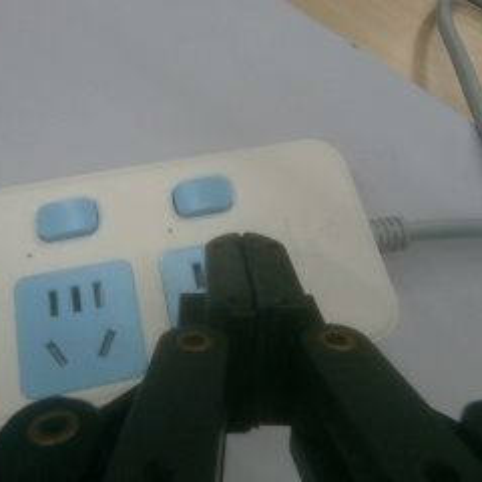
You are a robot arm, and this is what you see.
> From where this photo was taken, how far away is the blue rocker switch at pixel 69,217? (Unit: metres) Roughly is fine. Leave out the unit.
0.13
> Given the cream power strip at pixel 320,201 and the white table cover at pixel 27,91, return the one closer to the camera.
cream power strip
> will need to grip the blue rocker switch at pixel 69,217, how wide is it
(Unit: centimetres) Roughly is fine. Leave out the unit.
1
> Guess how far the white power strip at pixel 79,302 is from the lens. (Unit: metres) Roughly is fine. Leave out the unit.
0.12
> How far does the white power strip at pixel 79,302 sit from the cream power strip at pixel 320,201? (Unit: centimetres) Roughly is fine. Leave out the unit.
8
